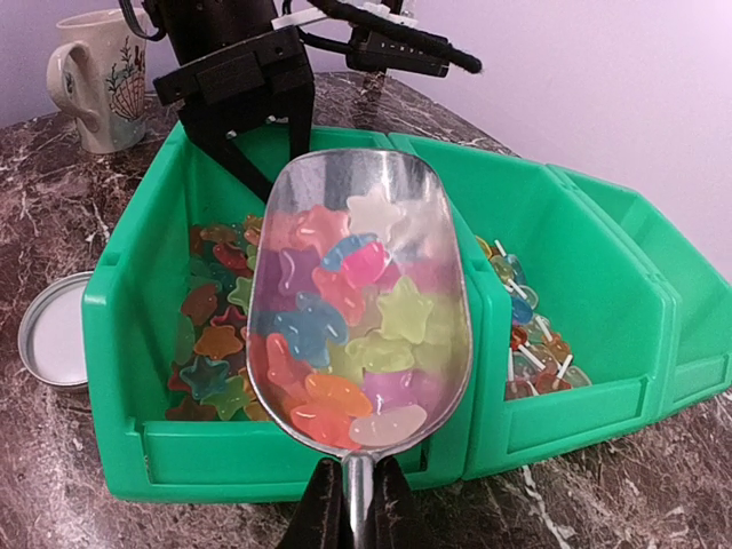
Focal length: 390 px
What's the depth to the spot at pixel (440, 334)? No need to be exact. Reply in plain English. Answer: Looks like 4 inches.
What's the depth to the spot at pixel (467, 172)? No need to be exact. Reply in plain English. Answer: Looks like 9 inches.
What's the depth to the green bin at (286, 462)? No need to be exact. Reply in plain English. Answer: Looks like 4 inches.
What's the depth to the spot at pixel (235, 353)? No need to be exact. Reply in plain English. Answer: Looks like 6 inches.
What's the depth to the spot at pixel (366, 453)? No need to be exact. Reply in plain English. Answer: Looks like 3 inches.
